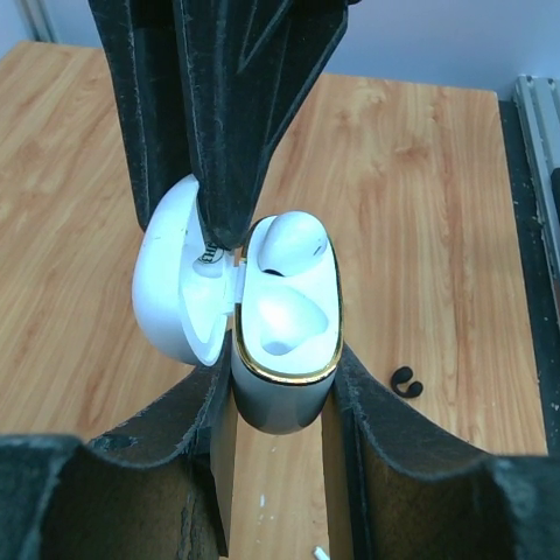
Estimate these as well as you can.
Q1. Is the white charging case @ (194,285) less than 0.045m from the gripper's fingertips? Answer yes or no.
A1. No.

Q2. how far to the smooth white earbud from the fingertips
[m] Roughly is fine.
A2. The fingertips are 0.05m from the smooth white earbud.

